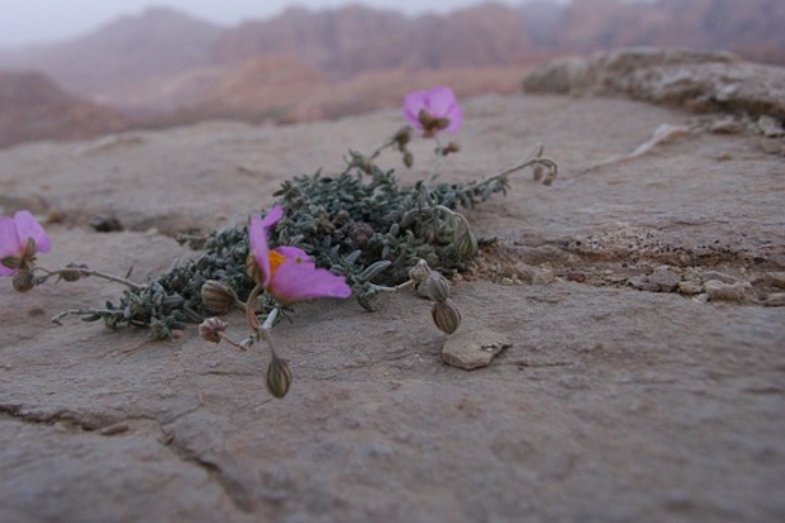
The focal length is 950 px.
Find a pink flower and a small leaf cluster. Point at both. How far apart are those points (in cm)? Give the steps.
Pink flower: pixel (289, 266), depth ≈ 16.8 cm
Small leaf cluster: pixel (331, 235), depth ≈ 23.1 cm
Offset across the image ≈ 1.0 cm
Depth offset = 23.1 - 16.8 = 6.3 cm
Total distance = √(offset across the image² + depth offset²) = √(1.0² + 6.3²) = 6.4 cm
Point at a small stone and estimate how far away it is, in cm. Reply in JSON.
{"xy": [472, 349], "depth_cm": 18.3}
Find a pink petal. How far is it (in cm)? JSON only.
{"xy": [306, 283], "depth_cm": 16.8}
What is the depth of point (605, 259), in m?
0.223
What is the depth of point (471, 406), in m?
0.165
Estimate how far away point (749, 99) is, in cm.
33.0
